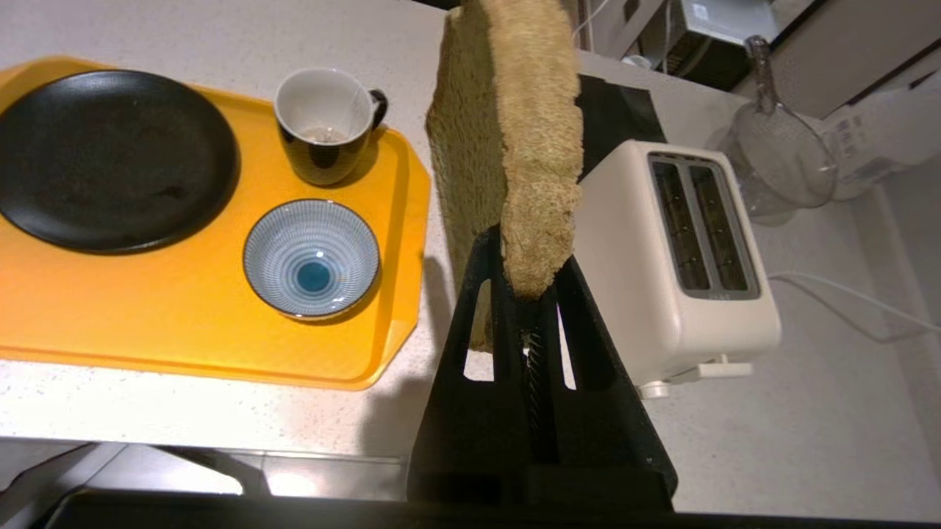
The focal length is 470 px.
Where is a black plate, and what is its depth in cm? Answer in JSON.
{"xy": [119, 151], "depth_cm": 44.3}
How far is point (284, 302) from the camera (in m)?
0.412
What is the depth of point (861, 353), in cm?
65.8
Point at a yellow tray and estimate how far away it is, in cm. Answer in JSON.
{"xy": [151, 311], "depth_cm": 40.6}
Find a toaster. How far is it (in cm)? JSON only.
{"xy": [667, 258], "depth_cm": 38.7}
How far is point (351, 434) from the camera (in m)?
0.410
